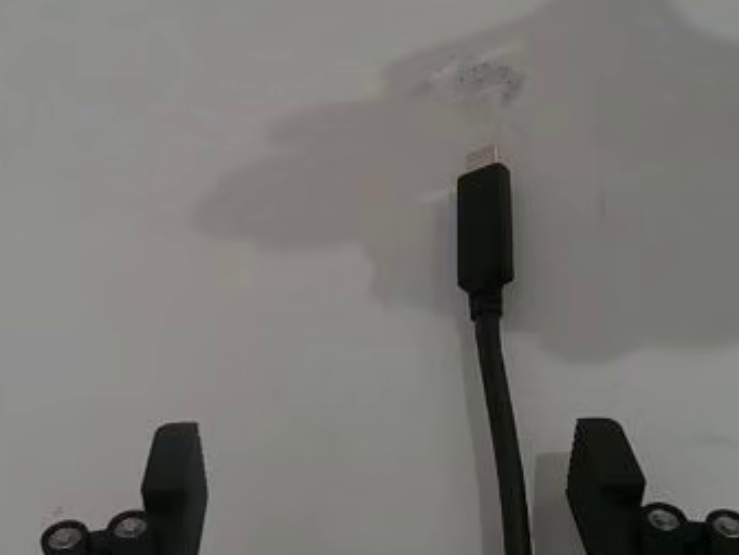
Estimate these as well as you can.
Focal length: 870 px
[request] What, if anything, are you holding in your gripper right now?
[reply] I'm not holding anything; my jaws are open and empty.
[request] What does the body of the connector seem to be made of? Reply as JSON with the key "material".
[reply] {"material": "plastic"}
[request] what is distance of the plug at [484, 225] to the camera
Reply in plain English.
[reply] The camera's distance to the plug at [484, 225] comes out to 8.0in.
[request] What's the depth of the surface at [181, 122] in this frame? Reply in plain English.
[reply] The surface at [181, 122] sits 9.9in from the camera.
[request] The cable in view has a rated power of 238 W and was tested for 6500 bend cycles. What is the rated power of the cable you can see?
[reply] The cable is rated for 238 W.
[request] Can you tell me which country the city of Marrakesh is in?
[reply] Morocco
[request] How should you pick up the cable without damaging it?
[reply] Grip the connector's body, avoiding its tip.
